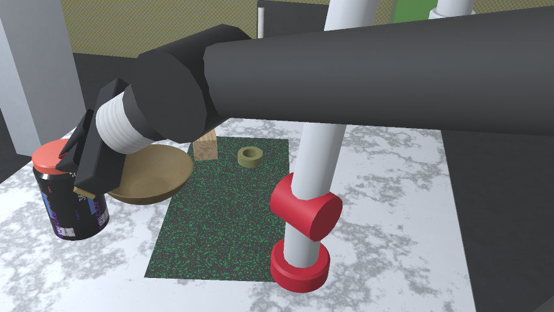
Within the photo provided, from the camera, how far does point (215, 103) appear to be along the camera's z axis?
0.326m

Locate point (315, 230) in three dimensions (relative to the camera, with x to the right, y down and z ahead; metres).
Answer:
(0.048, 0.094, 0.520)

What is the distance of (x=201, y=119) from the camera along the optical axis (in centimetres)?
32.9

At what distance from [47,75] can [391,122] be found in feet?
7.617

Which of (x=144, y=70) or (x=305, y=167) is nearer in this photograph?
(x=144, y=70)

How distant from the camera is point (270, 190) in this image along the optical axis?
0.780 meters

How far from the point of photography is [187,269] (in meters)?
0.614

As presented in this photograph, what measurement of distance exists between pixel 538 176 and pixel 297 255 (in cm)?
225.2

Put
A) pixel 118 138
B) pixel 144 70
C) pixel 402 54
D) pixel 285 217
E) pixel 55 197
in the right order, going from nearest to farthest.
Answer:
1. pixel 402 54
2. pixel 144 70
3. pixel 118 138
4. pixel 285 217
5. pixel 55 197

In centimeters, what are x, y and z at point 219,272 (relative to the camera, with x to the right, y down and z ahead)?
(-8.6, 17.2, 61.3)

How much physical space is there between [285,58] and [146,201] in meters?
0.490

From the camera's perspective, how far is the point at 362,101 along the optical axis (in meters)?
0.241

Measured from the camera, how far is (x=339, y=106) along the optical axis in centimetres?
25.3

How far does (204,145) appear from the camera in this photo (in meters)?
0.836

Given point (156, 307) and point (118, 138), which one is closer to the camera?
point (118, 138)

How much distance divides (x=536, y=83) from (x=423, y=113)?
55 millimetres

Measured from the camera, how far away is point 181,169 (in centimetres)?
78.7

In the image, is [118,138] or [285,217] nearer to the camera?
[118,138]

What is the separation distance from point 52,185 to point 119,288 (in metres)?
0.174

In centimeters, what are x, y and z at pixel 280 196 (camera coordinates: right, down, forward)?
(0.4, 5.3, 53.8)

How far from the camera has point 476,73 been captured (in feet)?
0.643

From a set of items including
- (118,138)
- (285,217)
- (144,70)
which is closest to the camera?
(144,70)

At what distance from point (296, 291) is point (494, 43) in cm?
46.5
